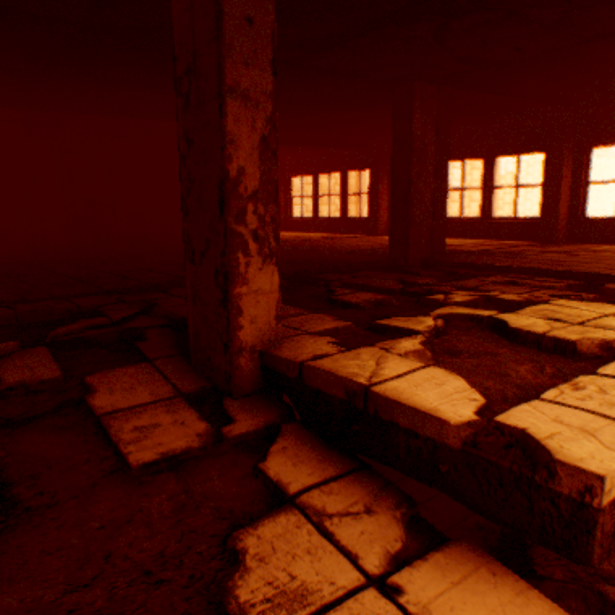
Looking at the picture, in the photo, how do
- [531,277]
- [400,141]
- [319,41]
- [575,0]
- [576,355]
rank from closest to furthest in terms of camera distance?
[576,355] → [575,0] → [319,41] → [531,277] → [400,141]

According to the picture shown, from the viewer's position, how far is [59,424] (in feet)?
9.50

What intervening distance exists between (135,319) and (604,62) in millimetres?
6927

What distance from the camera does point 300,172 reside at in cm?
1802

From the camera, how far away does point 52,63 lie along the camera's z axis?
20.3ft

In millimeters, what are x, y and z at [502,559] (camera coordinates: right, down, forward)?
(1853, 2423, 5112)

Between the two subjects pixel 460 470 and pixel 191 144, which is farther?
pixel 191 144

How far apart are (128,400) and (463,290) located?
420cm

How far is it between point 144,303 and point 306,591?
143 inches

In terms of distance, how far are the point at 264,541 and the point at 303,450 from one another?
2.33ft

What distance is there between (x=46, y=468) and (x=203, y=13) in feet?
8.68

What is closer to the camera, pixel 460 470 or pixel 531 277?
pixel 460 470

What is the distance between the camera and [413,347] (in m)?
3.29

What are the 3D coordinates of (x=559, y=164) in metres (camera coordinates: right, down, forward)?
(5.08, -2.91, 10.97)

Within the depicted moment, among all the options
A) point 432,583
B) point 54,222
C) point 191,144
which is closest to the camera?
point 432,583

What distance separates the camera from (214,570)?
2064 mm

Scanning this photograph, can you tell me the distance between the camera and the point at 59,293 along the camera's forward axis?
17.7 feet

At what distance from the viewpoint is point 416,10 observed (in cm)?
516

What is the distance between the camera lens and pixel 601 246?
10287 mm

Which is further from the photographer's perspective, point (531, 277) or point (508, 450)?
point (531, 277)

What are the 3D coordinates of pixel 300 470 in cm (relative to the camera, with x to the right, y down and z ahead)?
(-5, 84, 267)

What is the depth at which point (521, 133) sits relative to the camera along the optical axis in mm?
11954

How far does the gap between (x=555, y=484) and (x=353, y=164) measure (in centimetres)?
1498
